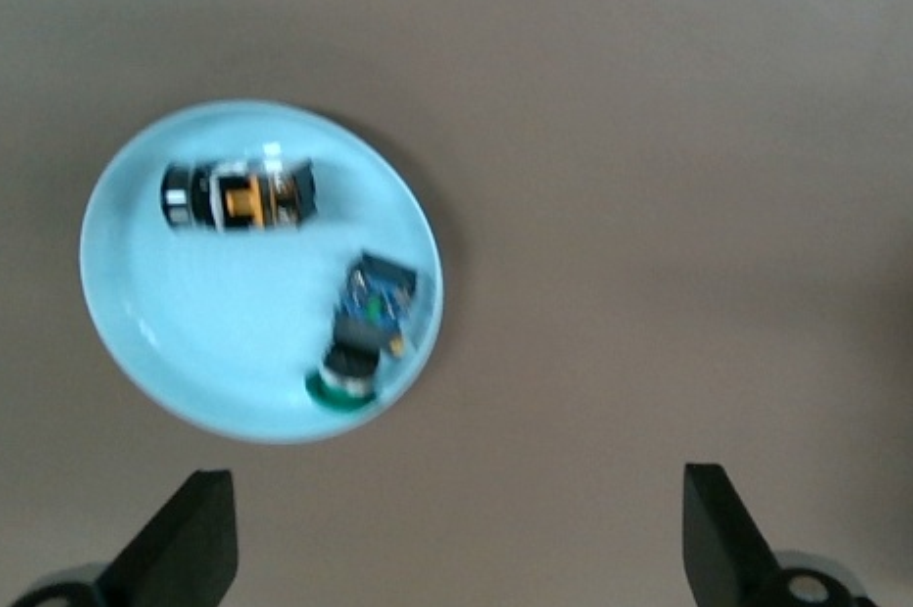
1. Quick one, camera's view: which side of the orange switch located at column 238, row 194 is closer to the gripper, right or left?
right
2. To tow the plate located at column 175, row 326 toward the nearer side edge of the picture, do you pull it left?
yes
